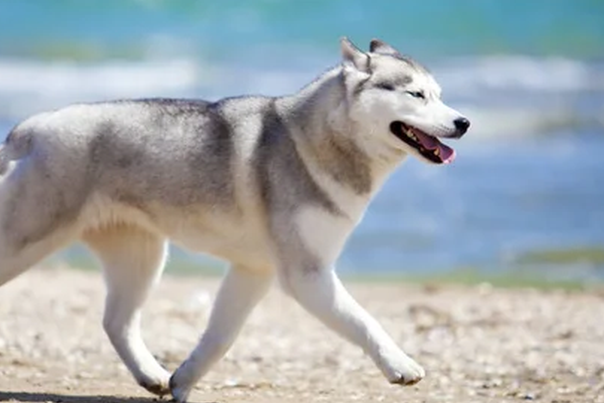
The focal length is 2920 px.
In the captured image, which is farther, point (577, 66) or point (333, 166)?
point (577, 66)

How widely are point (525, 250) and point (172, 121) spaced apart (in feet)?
34.2

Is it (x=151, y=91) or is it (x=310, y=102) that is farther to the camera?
(x=151, y=91)

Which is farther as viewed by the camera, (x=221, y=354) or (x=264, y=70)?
(x=264, y=70)

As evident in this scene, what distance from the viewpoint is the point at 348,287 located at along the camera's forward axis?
21.7 m

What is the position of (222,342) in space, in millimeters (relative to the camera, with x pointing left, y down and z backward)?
(393, 701, -14542)

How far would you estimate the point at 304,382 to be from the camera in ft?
52.0

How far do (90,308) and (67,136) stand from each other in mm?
5221

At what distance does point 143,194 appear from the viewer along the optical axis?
46.3 ft

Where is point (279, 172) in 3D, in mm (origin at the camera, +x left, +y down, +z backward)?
(106, -138, -13898)

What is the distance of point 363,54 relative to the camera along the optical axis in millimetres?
13841

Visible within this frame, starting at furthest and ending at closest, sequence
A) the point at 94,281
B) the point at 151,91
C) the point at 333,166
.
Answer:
the point at 151,91 → the point at 94,281 → the point at 333,166

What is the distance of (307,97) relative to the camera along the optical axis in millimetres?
14294

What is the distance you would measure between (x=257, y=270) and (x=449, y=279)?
317 inches

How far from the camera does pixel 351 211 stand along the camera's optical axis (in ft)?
45.3

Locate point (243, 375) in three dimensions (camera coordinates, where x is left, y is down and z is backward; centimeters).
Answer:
(32, 96, -1621)

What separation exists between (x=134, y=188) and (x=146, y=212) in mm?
163

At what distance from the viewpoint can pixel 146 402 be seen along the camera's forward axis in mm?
14465

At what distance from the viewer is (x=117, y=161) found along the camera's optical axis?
14122 mm

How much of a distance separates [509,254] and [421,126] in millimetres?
10732

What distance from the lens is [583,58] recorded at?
5063 cm

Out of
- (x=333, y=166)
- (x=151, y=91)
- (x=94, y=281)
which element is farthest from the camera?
(x=151, y=91)

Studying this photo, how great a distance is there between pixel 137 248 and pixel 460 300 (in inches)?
222
